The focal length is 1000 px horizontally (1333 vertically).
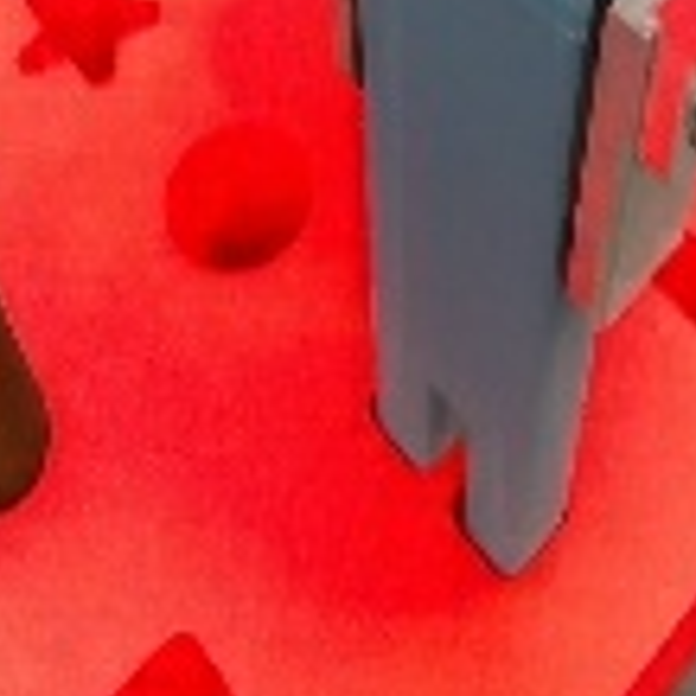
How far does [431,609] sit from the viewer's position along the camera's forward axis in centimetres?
19.2

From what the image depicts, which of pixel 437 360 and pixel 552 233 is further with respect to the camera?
pixel 437 360

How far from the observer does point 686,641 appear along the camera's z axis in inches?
8.18

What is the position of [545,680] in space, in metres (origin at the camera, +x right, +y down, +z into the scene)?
(0.037, 0.046, 0.184)

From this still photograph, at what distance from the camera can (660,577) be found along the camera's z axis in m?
0.191

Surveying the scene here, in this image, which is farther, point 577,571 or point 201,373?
point 201,373

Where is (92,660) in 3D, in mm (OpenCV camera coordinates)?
(-48, 44, 193)

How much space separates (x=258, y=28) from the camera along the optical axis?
26.7cm

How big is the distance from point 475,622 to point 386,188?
6.9 cm

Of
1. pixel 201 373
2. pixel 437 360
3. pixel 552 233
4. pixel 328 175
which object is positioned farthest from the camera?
pixel 328 175

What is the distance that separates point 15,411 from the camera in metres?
0.200

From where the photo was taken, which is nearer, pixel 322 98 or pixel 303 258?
pixel 303 258

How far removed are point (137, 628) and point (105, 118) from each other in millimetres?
106

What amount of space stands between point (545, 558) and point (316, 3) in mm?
134

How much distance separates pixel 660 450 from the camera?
0.203m

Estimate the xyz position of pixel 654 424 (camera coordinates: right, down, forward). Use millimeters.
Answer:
(64, 12, 205)

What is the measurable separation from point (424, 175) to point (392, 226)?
0.050ft

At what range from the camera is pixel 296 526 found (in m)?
0.202

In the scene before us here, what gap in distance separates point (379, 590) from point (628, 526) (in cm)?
5.0

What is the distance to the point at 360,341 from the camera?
0.724 feet

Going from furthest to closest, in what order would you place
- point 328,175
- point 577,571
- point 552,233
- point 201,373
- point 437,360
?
point 328,175
point 201,373
point 577,571
point 437,360
point 552,233

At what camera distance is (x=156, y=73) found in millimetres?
262

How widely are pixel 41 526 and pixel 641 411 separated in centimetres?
12.4
